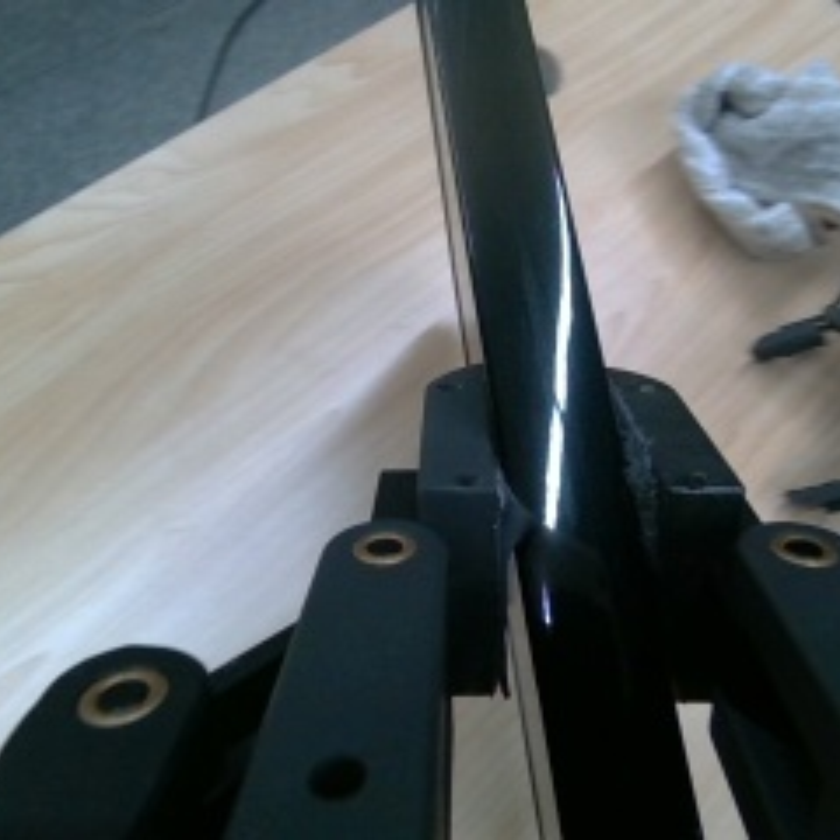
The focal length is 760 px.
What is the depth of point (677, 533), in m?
0.082
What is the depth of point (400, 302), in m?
0.425
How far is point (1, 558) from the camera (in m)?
0.349
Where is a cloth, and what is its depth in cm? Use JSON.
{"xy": [792, 148], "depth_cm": 43.2}
